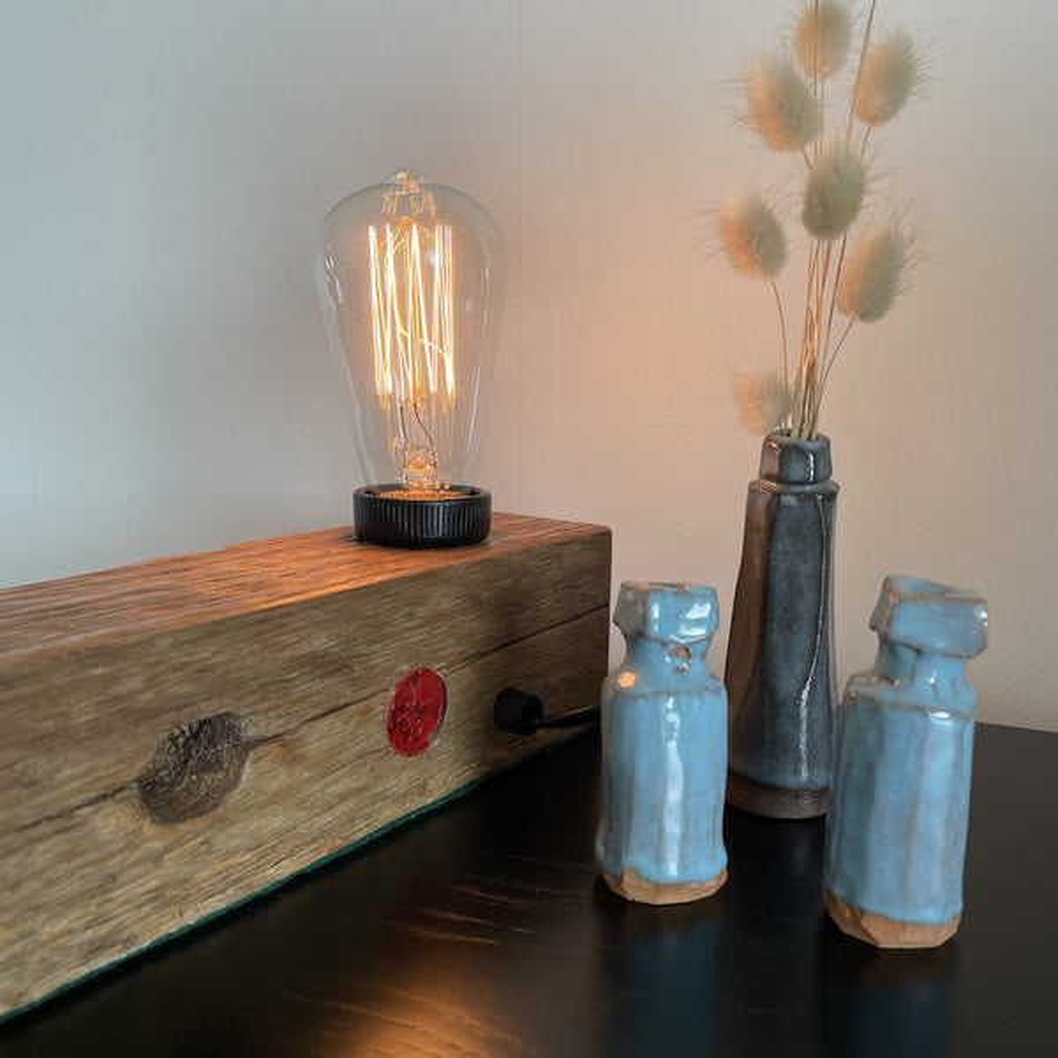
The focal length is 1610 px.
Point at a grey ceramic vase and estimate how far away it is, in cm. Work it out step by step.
Pixel: (785, 637)
Edges: (774, 817), (792, 439)
Apparent size = sqrt((792 - 774)**2 + (817 - 439)**2) = 378 px
Actual size ~ 14.8 cm
Distance from the camera = focal length * actual size / apparent size = 1610 * 14.8 / 378 = 63.0 cm
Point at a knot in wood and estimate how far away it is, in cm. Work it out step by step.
Pixel: (194, 769)
Edges: (147, 813), (240, 723)
Apparent size = sqrt((240 - 147)**2 + (813 - 723)**2) = 129 px
Actual size ~ 4.4 cm
Distance from the camera = focal length * actual size / apparent size = 1610 * 4.4 / 129 = 54.9 cm
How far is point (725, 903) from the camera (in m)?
0.571
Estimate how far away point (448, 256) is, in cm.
71.2
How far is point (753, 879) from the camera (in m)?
0.589
